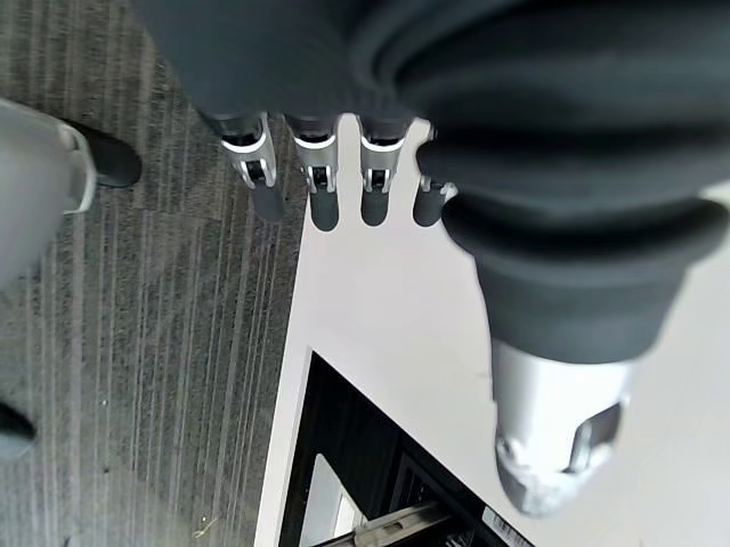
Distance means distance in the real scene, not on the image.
line length the spot at pixel <67, 520> to the spot at pixel <288, 500>: 35.3 cm.
Euclidean distance the spot at pixel <421, 270> to the spot at pixel <199, 261>: 38.0 cm.
Distance (the spot at pixel <298, 501>, the spot at pixel <131, 91>): 70.2 cm.
depth of the spot at pixel <131, 91>: 47.9 cm.
the spot at pixel <67, 520> depth: 56.5 cm.
